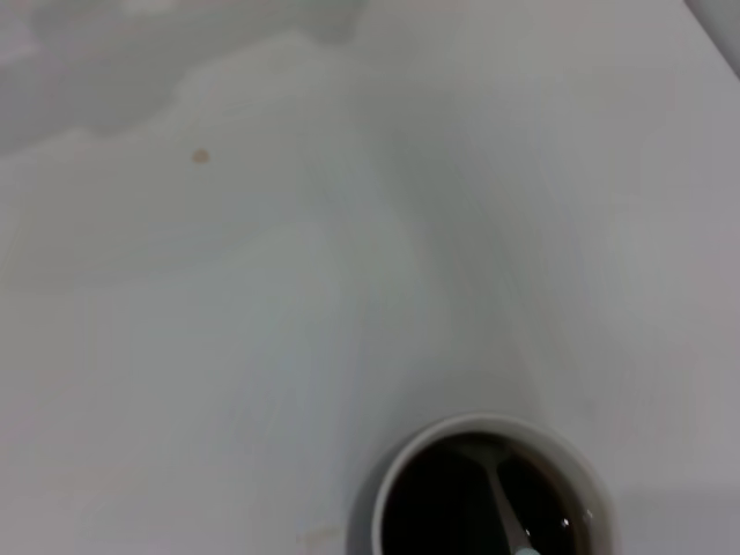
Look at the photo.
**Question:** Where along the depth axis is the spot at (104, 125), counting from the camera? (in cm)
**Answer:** 37.4 centimetres

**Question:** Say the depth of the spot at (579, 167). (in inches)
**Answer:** 15.0 inches

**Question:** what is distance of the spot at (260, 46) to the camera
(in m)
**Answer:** 0.402 metres

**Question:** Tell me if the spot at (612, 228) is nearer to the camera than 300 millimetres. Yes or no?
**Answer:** no

